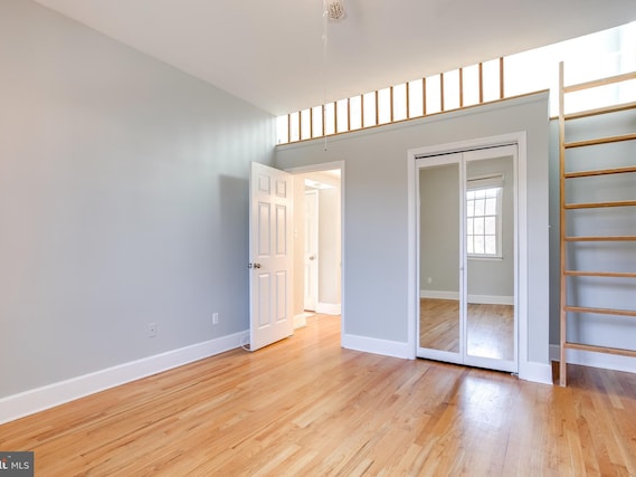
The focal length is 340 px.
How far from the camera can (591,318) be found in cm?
324

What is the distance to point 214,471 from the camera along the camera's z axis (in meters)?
1.72

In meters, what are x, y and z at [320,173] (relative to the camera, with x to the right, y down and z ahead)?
(0.03, -0.99, 5.17)

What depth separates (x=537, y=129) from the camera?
2897 mm

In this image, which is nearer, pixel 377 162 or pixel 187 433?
pixel 187 433

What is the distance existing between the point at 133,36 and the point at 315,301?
14.3 feet

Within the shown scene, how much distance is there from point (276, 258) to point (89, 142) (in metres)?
2.15

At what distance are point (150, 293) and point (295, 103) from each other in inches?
104

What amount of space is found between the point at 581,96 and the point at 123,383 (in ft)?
16.4

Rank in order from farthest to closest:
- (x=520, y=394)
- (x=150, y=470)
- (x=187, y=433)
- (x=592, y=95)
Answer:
(x=592, y=95)
(x=520, y=394)
(x=187, y=433)
(x=150, y=470)

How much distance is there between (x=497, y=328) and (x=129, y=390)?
3223 mm

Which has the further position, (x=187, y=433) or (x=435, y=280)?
(x=435, y=280)

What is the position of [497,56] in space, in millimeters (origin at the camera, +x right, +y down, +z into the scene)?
(1597, -1617, 3017)

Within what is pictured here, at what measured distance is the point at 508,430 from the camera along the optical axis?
6.96 ft

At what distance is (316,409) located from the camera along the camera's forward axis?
2.39 m

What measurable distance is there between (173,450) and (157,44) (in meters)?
3.03

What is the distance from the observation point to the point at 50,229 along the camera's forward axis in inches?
93.5

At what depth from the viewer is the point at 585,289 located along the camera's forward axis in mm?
3249

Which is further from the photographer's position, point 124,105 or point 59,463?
point 124,105

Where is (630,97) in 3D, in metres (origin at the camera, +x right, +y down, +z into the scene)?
(2.87, -1.29, 3.14)

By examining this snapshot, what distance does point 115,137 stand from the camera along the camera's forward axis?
2754mm

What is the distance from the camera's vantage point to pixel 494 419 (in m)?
2.26

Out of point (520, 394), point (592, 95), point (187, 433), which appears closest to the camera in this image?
point (187, 433)
